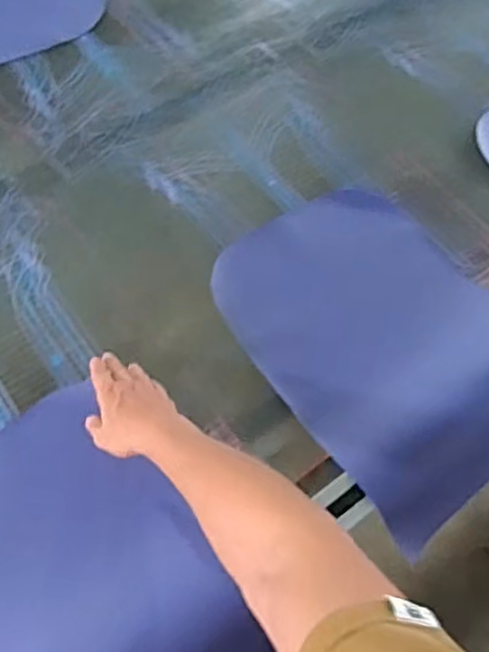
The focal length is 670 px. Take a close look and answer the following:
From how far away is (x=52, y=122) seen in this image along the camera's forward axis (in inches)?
41.25

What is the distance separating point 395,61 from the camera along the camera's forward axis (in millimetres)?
1168

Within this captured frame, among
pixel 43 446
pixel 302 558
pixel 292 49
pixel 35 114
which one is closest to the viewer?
pixel 302 558

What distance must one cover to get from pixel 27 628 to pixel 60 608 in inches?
1.41

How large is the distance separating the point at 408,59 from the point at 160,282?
0.631m

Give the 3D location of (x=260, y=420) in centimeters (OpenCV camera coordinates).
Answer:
(1.8, 11.5, 82.1)

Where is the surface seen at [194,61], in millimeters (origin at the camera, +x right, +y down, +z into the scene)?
(-88, -457, 1135)

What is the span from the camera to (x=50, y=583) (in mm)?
696

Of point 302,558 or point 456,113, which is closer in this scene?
point 302,558

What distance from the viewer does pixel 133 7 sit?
1194 millimetres

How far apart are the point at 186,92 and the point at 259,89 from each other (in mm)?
124

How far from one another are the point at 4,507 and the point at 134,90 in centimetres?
69.9

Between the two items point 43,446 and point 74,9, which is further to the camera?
point 74,9

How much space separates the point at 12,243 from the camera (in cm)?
93.7

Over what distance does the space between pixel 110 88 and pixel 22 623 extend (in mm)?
813

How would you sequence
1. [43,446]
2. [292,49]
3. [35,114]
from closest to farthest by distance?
[43,446]
[35,114]
[292,49]

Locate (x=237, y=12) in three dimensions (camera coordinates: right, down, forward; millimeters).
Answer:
(-14, -580, 1212)

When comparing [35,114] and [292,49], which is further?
[292,49]

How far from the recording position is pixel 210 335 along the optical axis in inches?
35.15

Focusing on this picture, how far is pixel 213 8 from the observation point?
3.965ft

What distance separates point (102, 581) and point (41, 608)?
6.5 cm

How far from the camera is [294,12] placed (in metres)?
1.230

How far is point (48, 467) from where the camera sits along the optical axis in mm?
764
